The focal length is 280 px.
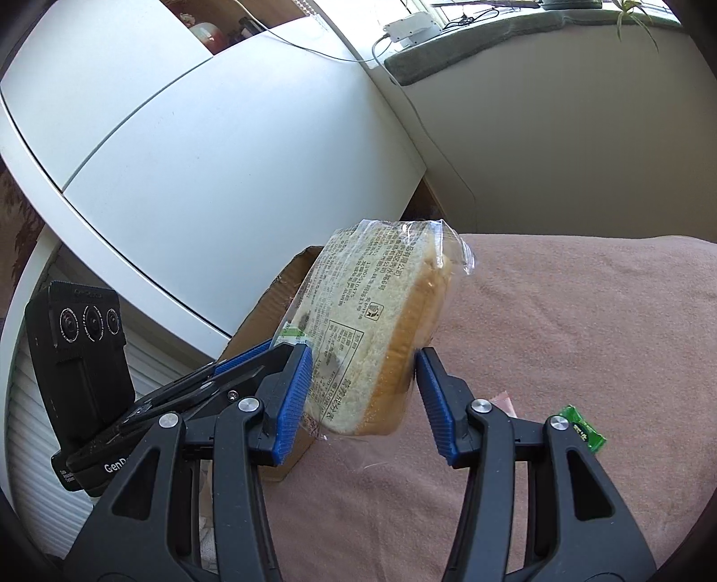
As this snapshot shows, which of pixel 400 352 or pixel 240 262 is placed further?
pixel 240 262

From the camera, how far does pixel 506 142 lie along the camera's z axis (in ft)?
1.60

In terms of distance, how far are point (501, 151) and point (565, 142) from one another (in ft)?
0.52

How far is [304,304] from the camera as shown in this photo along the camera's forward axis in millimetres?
146

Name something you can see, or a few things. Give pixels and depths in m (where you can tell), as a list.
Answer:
- pink wrapper (502, 401)
- white cabinet (202, 157): 0.316 m
- small green candy (583, 432)
- pink cloth (583, 323): 0.168 m

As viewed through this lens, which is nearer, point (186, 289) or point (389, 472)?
point (389, 472)

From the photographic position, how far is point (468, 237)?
0.30 metres

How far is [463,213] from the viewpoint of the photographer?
0.74 meters

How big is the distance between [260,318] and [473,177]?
58.4cm

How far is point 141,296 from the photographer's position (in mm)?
269

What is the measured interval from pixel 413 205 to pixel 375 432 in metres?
0.73

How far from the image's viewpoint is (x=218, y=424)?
0.07 meters

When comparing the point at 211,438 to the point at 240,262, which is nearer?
the point at 211,438

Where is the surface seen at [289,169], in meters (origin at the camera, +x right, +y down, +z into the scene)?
(-0.116, -0.190, 0.422)

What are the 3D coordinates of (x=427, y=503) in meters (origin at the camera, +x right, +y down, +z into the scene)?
(0.051, 0.167, 0.155)

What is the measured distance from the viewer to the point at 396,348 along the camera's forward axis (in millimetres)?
105

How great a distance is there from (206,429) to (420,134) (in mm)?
710

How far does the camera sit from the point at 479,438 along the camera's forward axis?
2.56 inches
